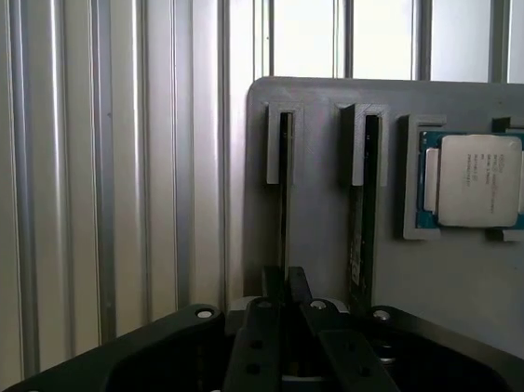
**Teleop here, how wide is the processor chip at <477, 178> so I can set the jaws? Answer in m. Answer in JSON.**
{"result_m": 0.04}

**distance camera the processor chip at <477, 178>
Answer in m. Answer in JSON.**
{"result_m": 0.16}

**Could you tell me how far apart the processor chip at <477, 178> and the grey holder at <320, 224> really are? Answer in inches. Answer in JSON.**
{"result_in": 3}

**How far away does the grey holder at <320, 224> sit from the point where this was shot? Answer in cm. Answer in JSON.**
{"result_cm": 18}

